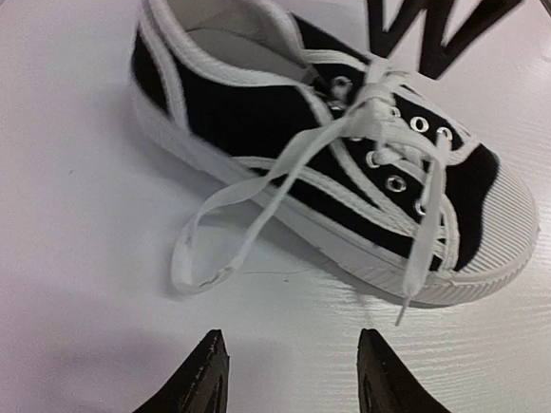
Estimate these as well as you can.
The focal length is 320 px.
The lateral move that lines the hand up with the shoe at (315,132) is 0.3 inches to the right.
The gripper's remaining advance to be level with the shoe at (315,132) is 2.3 inches.
